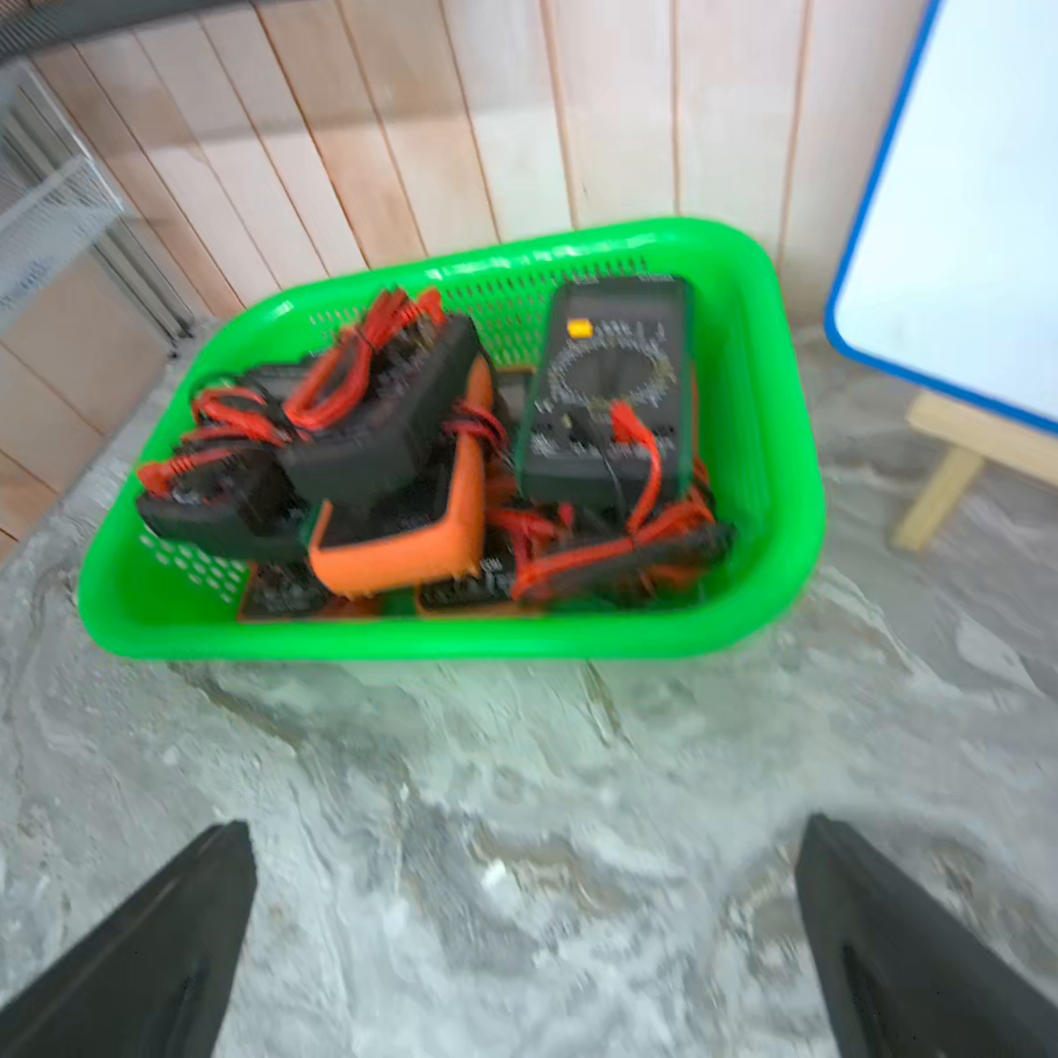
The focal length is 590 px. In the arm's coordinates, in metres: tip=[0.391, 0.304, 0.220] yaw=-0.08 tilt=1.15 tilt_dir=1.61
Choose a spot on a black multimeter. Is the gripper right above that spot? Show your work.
Black multimeter: pixel (614, 354)
Where the gripper would land: (662, 963)
Gap right in the picture ~ 0.017 m, after correcting for the viewing angle (in raw pixels, the point is left of the landing spot)
Gap up in the picture ~ 0.241 m
Picture right, in the arm's axes = (cos(yaw), sin(yaw)) = (cos(-0.08), sin(-0.08)) = (0.997, -0.080)
Picture up, in the arm's axes = (-sin(yaw), cos(yaw)) = (0.080, 0.997)
Move = gap right * picture right + gap up * picture up = 0.017 * (0.997, -0.080) + 0.241 * (0.080, 0.997) = (0.036, 0.239) m
Goal = tip + move = (0.391, 0.304) + (0.036, 0.239) = (0.427, 0.543) m
Distance to move = sqrt(0.036**2 + 0.239**2) = 0.242 m
Lined up (within 0.02 m)? 0.242 >= 0.02, so no
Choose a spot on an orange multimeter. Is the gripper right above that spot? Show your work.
Orange multimeter: pixel (408, 541)
Where the gripper would land: (662, 963)
Gap right in the picture ~ -0.085 m
Gap up in the picture ~ 0.142 m
Picture right, in the arm's axes = (cos(yaw), sin(yaw)) = (cos(-0.08), sin(-0.08)) = (0.997, -0.080)
Picture up, in the arm's axes = (-sin(yaw), cos(yaw)) = (0.080, 0.997)
Move = gap right * picture right + gap up * picture up = -0.085 * (0.997, -0.080) + 0.142 * (0.080, 0.997) = (-0.073, 0.148) m
Goal = tip + move = (0.391, 0.304) + (-0.073, 0.148) = (0.318, 0.452) m
Distance to move = sqrt((-0.073)**2 + 0.148**2) = 0.165 m
Lined up (within 0.02 m)? 0.165 >= 0.02, so no
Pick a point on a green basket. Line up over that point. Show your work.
Green basket: pixel (161, 597)
Where the gripper would land: (662, 963)
Gap right in the picture ~ -0.246 m
Gap up in the picture ~ 0.154 m
Picture right, in the arm's axes = (cos(yaw), sin(yaw)) = (cos(-0.08), sin(-0.08)) = (0.997, -0.080)
Picture up, in the arm's axes = (-sin(yaw), cos(yaw)) = (0.080, 0.997)
Move = gap right * picture right + gap up * picture up = -0.246 * (0.997, -0.080) + 0.154 * (0.080, 0.997) = (-0.233, 0.173) m
Goal = tip + move = (0.391, 0.304) + (-0.233, 0.173) = (0.158, 0.477) m
Distance to move = sqrt((-0.233)**2 + 0.173**2) = 0.290 m
Already lined up (within 0.02 m)? 0.290 >= 0.02, so no
